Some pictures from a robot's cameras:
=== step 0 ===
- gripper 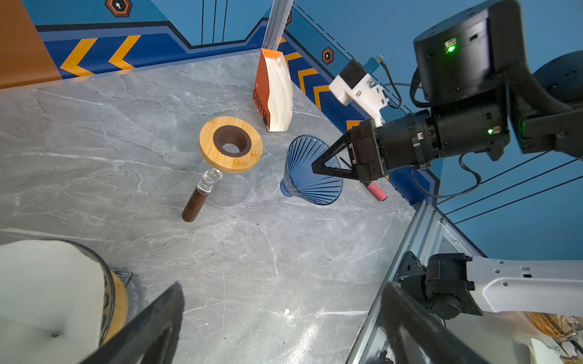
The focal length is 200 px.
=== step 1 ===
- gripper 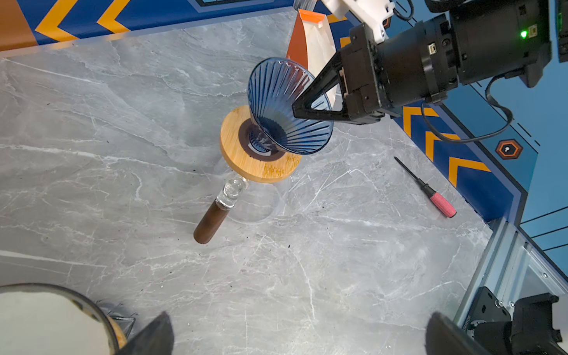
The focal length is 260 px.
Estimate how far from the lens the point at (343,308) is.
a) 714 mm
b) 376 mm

b

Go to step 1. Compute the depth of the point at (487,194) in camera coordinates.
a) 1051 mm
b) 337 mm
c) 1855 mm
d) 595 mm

d

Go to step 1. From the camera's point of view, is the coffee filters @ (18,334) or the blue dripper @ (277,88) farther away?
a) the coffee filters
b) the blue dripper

b

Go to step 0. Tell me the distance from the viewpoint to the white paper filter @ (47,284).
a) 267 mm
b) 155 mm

b

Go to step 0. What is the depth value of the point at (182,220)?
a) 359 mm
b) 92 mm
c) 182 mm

a

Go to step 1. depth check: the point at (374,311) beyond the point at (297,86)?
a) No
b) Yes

b

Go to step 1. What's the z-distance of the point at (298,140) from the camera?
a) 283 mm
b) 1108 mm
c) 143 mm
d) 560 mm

a

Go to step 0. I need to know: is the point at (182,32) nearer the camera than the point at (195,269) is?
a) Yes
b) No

b

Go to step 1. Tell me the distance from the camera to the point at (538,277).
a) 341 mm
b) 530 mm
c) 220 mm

b

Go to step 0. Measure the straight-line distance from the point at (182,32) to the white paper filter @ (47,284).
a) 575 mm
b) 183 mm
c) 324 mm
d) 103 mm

a

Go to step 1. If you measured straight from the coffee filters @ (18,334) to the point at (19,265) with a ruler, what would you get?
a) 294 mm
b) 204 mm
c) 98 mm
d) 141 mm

b

